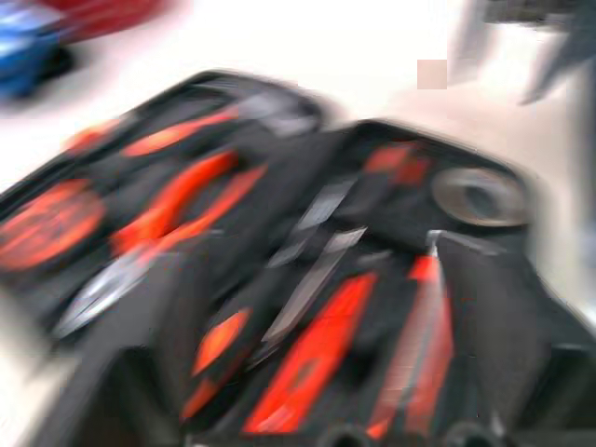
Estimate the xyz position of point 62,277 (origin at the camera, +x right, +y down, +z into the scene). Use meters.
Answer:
(-0.122, 0.027, 0.192)

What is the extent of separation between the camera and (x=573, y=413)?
6.1 centimetres

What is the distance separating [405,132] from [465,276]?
0.201 metres

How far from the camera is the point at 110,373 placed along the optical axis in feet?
0.195

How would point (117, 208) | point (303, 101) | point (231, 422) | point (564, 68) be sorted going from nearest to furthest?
point (231, 422), point (564, 68), point (117, 208), point (303, 101)

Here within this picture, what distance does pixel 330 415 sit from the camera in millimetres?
152

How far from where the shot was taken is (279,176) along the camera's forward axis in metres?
0.233

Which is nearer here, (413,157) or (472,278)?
(472,278)

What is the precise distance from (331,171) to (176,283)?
0.613ft

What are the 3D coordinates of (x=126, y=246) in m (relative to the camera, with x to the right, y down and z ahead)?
(-0.094, 0.012, 0.203)

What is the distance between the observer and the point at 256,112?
28.9 centimetres

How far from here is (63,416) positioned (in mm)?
53

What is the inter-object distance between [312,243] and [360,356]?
0.216ft

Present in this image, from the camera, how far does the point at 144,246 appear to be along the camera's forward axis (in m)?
0.200

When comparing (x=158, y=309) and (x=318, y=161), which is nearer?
(x=158, y=309)

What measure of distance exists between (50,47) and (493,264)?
42.2 cm

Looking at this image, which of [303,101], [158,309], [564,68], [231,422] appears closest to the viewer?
[158,309]

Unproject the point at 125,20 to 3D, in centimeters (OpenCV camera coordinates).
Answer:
(-20.3, -24.4, 43.4)

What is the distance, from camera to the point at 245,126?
0.277 meters

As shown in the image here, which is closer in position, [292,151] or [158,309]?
[158,309]

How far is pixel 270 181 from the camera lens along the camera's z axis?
9.10 inches

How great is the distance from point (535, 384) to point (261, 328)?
0.129 meters

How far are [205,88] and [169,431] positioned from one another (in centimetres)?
28.8
